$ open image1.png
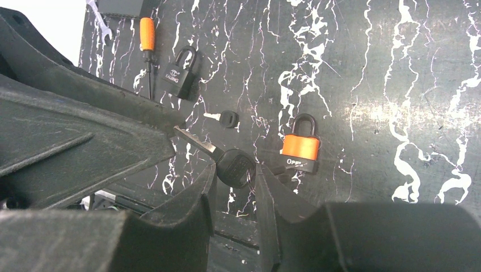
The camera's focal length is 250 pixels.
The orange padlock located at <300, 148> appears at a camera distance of 29.8 centimetres.
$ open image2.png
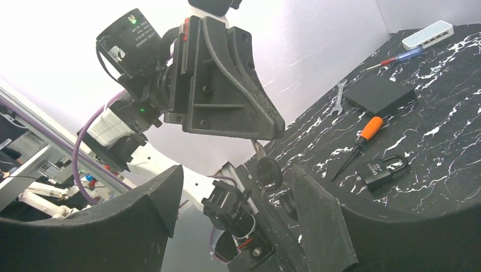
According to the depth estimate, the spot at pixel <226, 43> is 20.8 centimetres from the camera.
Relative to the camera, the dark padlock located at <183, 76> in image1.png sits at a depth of 40.5 centimetres.
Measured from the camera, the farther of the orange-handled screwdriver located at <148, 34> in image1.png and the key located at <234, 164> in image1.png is the orange-handled screwdriver.
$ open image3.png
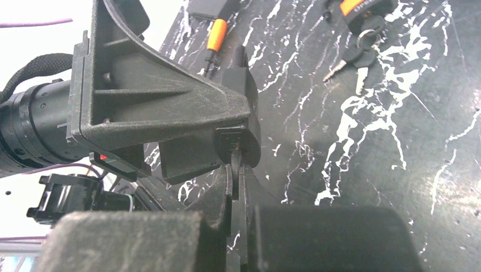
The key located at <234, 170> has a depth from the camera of 12.9 centimetres.
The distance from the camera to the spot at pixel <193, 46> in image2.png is 20.8 centimetres.
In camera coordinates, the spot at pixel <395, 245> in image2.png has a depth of 5.3 centimetres.
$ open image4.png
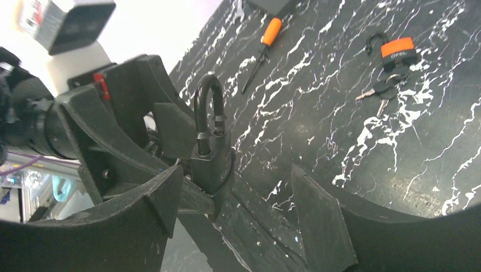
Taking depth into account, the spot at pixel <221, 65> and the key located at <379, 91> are 37.6 centimetres apart.
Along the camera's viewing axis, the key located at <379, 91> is 38.2 centimetres out.
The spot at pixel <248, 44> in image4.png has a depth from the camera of 59.8 centimetres.
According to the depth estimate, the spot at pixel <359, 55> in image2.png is 87.3 centimetres from the camera.
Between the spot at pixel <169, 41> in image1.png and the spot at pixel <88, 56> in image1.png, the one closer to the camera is the spot at pixel <169, 41> in image1.png.
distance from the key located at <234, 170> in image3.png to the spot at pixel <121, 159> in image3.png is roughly 6.8 centimetres
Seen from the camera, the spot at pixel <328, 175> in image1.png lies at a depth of 30.0 centimetres.
